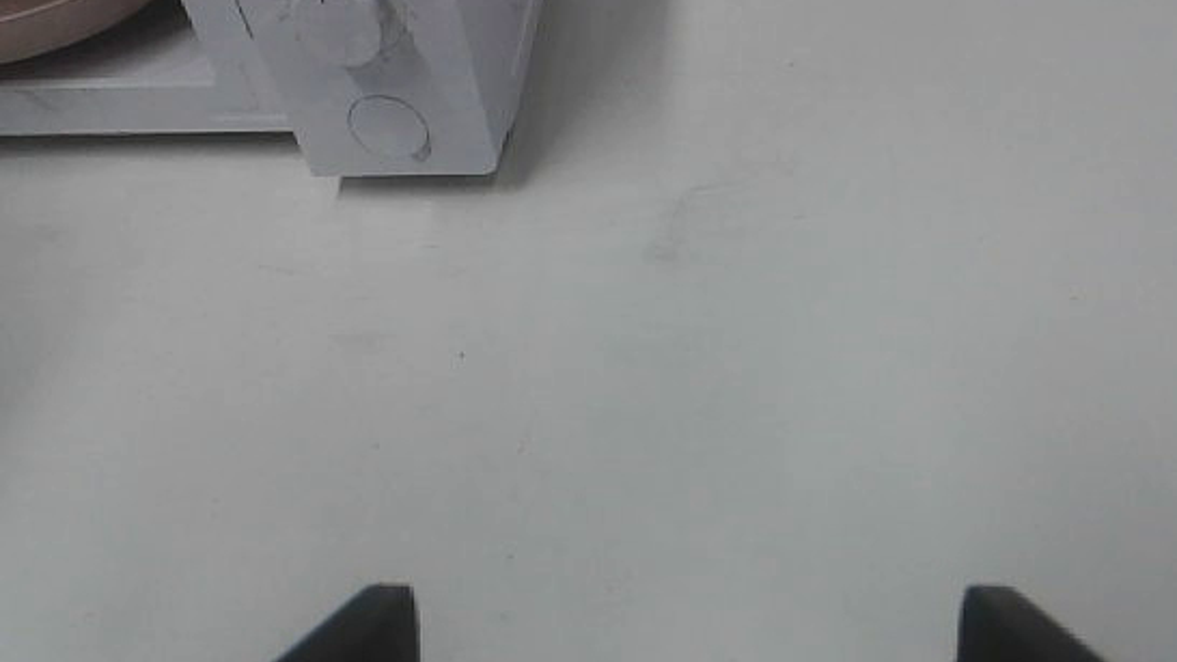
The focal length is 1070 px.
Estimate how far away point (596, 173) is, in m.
0.541
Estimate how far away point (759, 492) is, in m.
0.416
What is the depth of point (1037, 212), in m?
0.506
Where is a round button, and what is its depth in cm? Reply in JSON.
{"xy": [391, 126], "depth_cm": 49.9}
